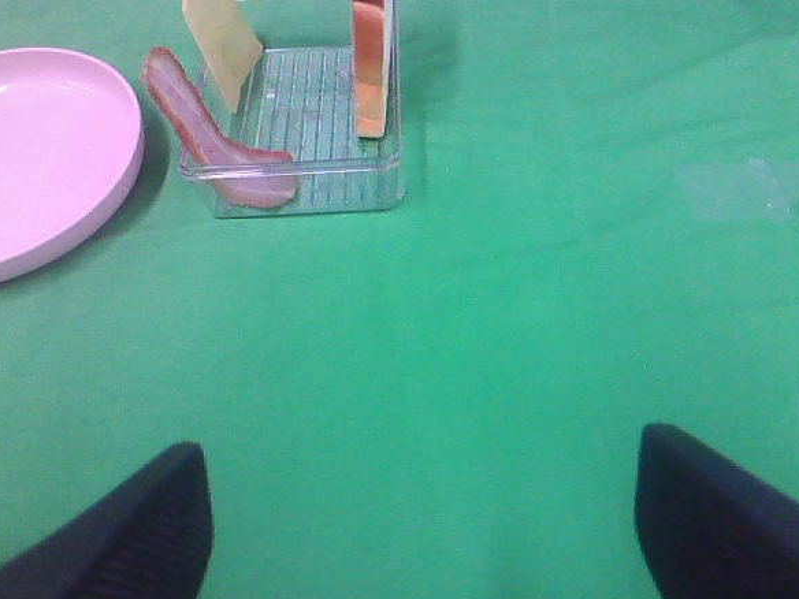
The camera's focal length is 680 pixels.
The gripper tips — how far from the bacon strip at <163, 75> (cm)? 33.5
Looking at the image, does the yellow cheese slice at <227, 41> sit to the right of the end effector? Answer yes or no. no
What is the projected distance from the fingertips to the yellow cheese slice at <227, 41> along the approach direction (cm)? 41.1
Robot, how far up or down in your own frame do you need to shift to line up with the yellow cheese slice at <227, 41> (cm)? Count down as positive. -7.1
